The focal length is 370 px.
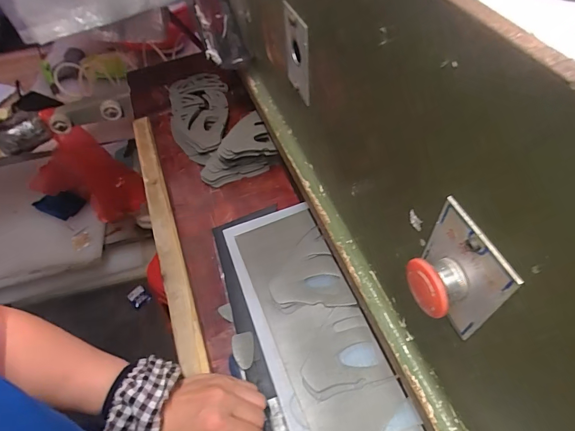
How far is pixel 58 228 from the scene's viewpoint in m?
1.335

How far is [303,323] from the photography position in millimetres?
422

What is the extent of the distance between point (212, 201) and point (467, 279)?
443mm

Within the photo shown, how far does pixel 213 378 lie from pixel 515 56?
1.242 ft

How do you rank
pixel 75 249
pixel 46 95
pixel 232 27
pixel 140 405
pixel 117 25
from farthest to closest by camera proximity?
1. pixel 75 249
2. pixel 46 95
3. pixel 117 25
4. pixel 232 27
5. pixel 140 405

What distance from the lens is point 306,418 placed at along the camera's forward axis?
36.3 cm

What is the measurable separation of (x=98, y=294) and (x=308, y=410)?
130.5cm

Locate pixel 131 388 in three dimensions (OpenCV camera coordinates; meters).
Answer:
(-0.151, 0.167, 0.357)

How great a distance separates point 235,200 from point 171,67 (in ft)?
1.356

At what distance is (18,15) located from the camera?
0.520 metres

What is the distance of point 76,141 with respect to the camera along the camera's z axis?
0.908 m

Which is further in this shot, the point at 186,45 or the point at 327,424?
the point at 186,45

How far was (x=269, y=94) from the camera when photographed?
58.3cm

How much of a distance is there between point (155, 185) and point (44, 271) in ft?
3.318

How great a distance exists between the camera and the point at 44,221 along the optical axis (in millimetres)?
1338

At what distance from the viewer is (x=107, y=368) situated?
0.385 m

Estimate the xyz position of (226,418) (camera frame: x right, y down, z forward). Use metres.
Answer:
(-0.058, 0.190, 0.347)

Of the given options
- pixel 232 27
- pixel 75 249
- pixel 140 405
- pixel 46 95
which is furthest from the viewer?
pixel 75 249

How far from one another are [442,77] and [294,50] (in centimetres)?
25.1

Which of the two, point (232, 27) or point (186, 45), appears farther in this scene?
point (186, 45)

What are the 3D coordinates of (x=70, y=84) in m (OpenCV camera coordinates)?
(-0.621, -0.375, 1.060)

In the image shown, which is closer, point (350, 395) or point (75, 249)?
point (350, 395)

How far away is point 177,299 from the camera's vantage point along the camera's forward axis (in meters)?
0.481
